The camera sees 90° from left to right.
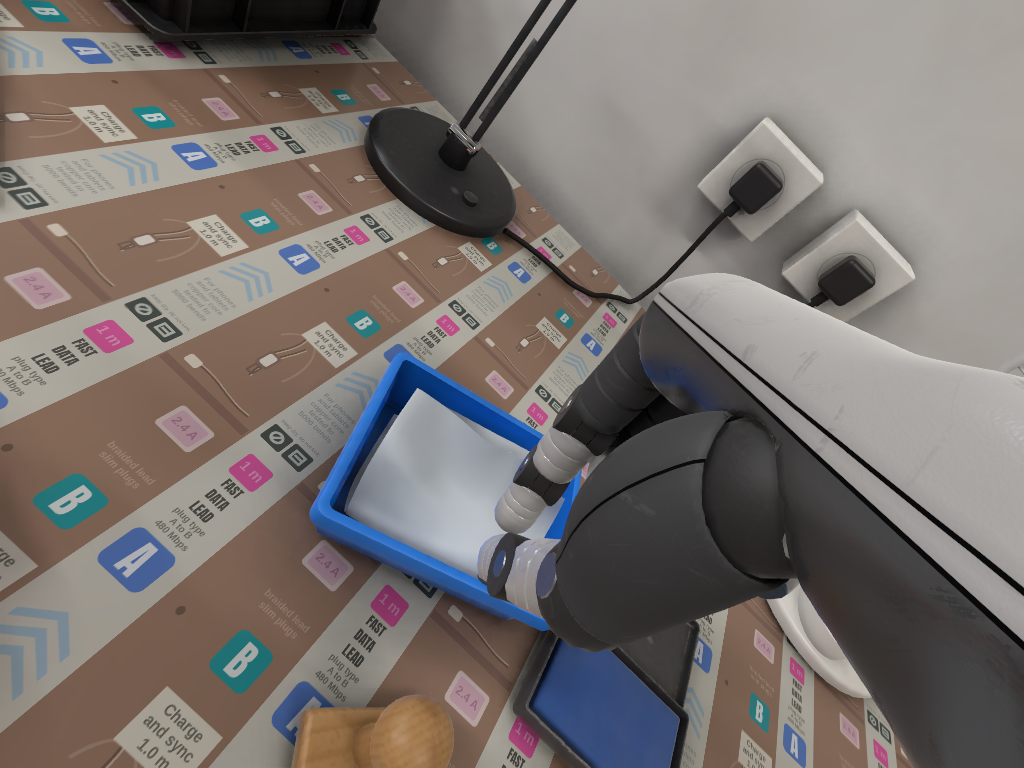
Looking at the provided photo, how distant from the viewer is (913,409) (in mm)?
76

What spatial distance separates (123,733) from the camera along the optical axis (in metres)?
0.202

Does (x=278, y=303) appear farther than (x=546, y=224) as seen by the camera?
No

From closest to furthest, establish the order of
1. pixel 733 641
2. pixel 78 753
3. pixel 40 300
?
pixel 78 753
pixel 40 300
pixel 733 641

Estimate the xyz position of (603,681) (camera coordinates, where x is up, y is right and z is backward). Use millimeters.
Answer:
(-183, 56, -316)

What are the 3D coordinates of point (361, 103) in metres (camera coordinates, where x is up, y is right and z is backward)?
(0.290, -0.155, -0.529)

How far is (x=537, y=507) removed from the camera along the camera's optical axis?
22.9 centimetres

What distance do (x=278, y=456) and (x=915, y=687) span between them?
292mm

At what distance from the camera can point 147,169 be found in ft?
1.129

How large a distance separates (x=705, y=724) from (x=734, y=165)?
1.622ft

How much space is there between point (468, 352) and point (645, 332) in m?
0.278

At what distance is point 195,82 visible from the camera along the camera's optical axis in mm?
412

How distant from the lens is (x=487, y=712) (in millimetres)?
282

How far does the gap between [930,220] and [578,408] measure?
51.3 centimetres

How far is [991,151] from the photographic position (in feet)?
1.503

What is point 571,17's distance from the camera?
0.554m

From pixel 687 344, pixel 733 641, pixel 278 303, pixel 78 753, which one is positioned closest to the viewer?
pixel 687 344

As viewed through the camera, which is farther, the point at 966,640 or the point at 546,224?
the point at 546,224

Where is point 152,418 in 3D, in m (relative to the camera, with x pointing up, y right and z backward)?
(-0.018, -0.187, -0.266)

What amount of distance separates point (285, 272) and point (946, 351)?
2.148 feet

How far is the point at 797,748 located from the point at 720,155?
21.71 inches

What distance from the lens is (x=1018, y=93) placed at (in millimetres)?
433

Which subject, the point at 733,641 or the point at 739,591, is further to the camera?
the point at 733,641
